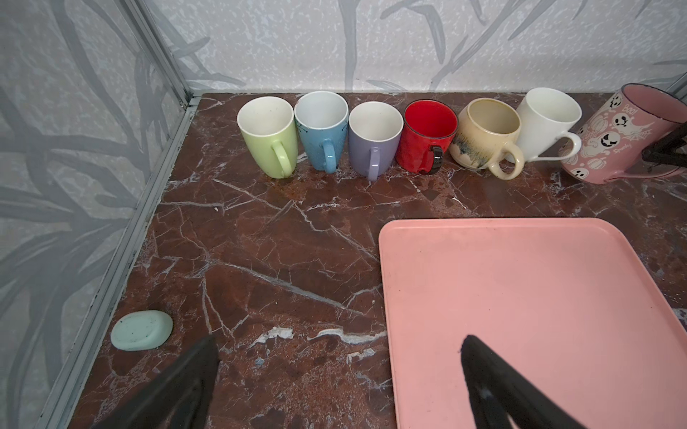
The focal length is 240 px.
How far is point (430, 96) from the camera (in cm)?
55.2
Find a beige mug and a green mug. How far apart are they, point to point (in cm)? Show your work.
Beige mug: pixel (487, 133), depth ≈ 36.6 cm
Green mug: pixel (266, 115), depth ≈ 38.7 cm
Offset across the image ≈ 34.6 cm
Depth offset = 38.7 - 36.6 = 2.1 cm
Total distance = √(offset across the image² + depth offset²) = √(34.6² + 2.1²) = 34.7 cm
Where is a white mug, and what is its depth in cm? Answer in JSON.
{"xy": [542, 119], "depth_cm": 36.9}
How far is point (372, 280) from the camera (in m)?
0.343
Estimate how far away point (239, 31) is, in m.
0.479
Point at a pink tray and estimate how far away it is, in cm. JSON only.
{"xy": [547, 286], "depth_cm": 33.9}
